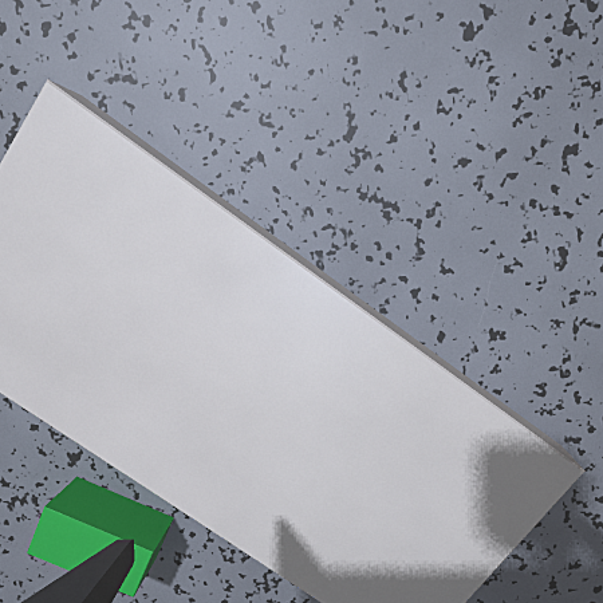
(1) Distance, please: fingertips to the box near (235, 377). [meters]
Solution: 0.096
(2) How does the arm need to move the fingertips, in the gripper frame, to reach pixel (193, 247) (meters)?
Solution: left: 0.059, then up: 0.068, then forward: 0.080
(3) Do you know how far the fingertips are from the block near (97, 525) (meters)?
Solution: 0.142
